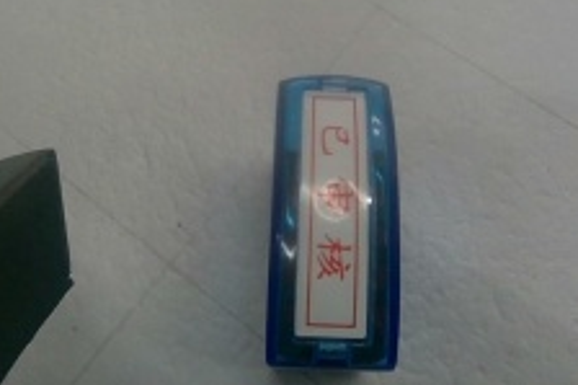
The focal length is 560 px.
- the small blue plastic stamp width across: 0.7 inches.
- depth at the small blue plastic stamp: 3.1 inches.
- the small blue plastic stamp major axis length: 1.8 inches.
